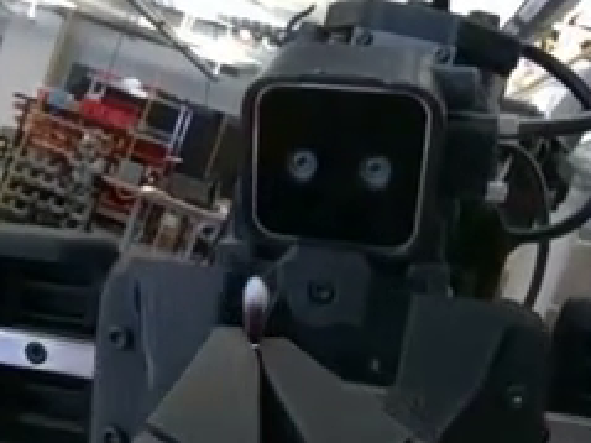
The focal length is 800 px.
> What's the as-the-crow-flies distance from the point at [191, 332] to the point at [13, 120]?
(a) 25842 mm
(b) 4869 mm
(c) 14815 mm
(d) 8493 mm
b
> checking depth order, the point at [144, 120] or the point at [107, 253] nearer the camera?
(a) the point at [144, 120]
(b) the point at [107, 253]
b
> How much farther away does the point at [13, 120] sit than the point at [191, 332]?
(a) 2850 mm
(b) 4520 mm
b
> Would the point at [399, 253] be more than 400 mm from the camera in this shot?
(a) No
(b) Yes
a
